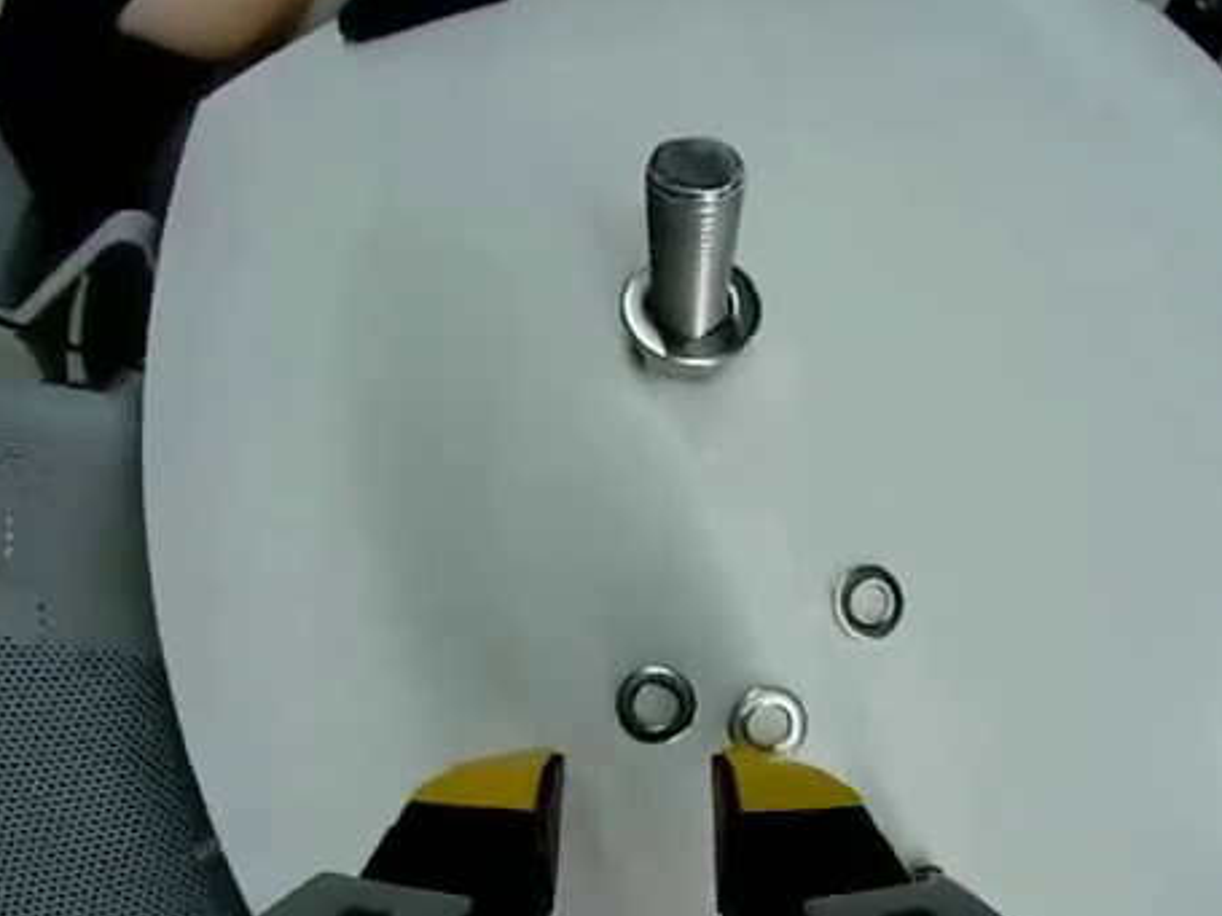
Question: Tell me if the small washer at <653, 675> would slide into a 31 millimeters opening without touching the sides. Write 1 for yes and 0 for no.
Answer: 1

Question: For this image, determine the depth of the small washer at <653, 675>. (in mm) Digits only.
Answer: 137

